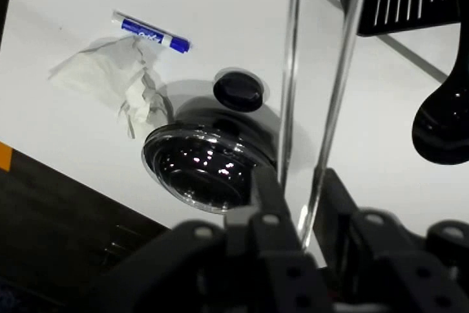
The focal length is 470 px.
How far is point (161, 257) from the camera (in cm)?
11.0
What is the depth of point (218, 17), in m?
0.642
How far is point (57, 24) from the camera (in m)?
0.756
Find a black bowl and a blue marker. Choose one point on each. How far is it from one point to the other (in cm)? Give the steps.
Black bowl: at (204, 152), depth ≈ 74.2 cm
Blue marker: at (129, 24), depth ≈ 69.4 cm
Difference across the image ≈ 21.7 cm
Depth difference = 74.2 - 69.4 = 4.8 cm
Straight-line distance = √(difference across the image² + depth difference²) = √(21.7² + 4.8²) = 22.2 cm
